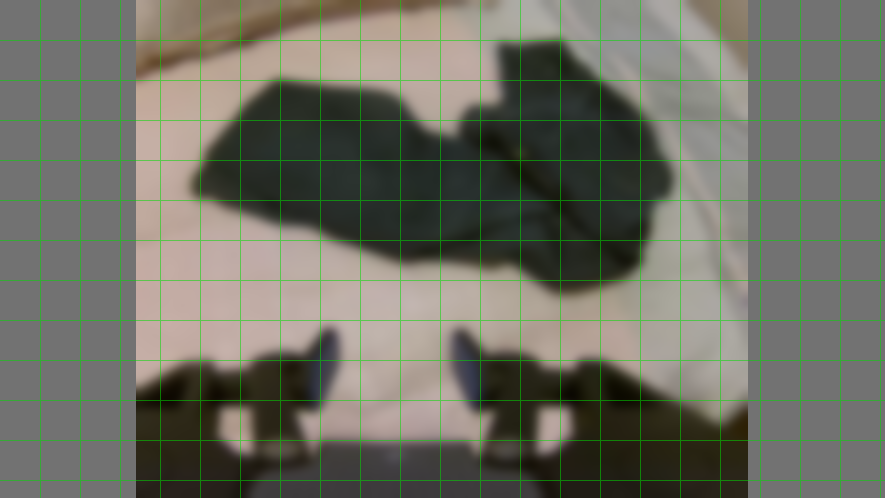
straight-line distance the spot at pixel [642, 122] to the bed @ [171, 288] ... 27.0in.
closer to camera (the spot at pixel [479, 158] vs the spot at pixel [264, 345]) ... The spot at pixel [264, 345].
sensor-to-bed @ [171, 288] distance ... 14.4in.
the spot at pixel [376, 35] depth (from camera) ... 22.1in.
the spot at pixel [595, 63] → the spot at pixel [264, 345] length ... 26.5in.
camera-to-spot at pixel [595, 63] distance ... 23.7in.
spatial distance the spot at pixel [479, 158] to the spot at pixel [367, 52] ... 10.1in.
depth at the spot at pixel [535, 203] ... 17.8in.
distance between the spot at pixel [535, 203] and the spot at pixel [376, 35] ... 14.9in.
